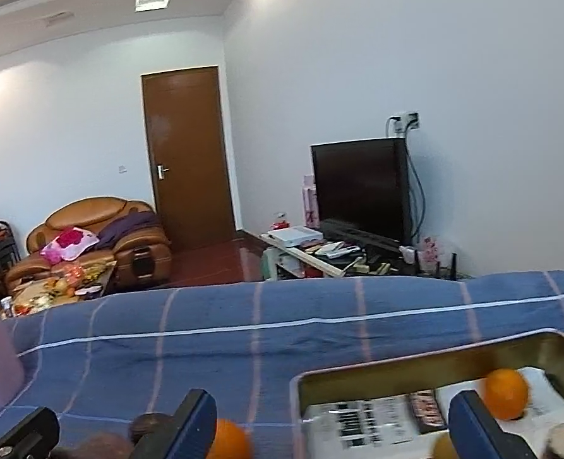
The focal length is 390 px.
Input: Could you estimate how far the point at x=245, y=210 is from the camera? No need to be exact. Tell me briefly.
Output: The camera is 428 centimetres from the point at x=245, y=210.
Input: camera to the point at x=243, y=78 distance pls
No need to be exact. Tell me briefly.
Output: Its depth is about 371 centimetres.
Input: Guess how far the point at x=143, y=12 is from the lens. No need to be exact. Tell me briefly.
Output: 363 centimetres.
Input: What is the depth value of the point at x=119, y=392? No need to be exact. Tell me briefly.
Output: 30 centimetres, roughly.
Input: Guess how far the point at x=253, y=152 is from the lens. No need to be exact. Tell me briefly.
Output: Roughly 371 centimetres from the viewpoint.
